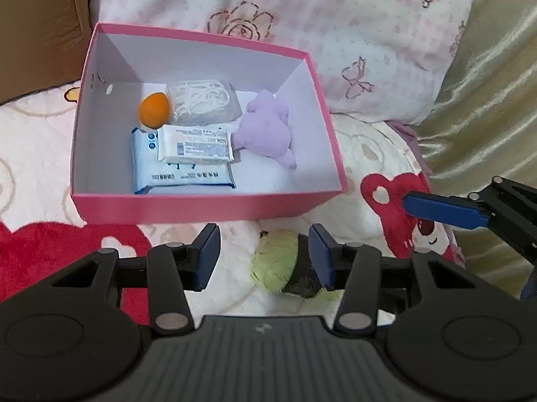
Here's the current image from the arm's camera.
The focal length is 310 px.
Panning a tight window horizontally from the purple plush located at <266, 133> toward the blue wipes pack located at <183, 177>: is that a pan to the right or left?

Left

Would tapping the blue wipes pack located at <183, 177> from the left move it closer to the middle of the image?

Yes

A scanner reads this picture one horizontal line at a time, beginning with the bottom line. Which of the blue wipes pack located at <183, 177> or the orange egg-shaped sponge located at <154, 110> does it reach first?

The blue wipes pack

